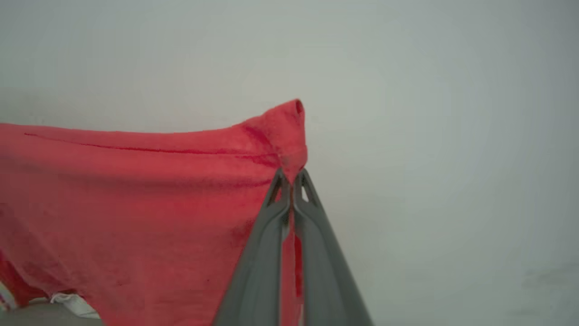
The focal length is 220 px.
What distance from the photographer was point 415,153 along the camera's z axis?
245mm

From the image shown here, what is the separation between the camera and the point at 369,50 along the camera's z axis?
208mm

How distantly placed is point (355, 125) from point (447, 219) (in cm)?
17.9

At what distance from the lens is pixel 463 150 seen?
240 mm

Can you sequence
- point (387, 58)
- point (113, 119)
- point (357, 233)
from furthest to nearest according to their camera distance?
point (357, 233) → point (113, 119) → point (387, 58)

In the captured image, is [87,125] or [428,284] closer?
[87,125]

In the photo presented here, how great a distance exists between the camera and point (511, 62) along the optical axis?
21.6 centimetres

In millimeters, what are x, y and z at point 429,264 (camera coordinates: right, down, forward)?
(205, 152, 315)

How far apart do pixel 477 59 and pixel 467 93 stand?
3.2 cm

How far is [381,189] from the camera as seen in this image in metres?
0.266

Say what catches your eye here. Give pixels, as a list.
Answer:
- garment [136,204]

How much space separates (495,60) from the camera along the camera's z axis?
213 millimetres

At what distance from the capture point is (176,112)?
24.3 cm

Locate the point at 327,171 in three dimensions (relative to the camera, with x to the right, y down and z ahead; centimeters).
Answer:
(4.6, 1.3, 26.1)

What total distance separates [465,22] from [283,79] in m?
0.213

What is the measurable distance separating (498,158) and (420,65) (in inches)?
5.68

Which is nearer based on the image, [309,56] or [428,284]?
[309,56]

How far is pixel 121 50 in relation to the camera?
22.2cm
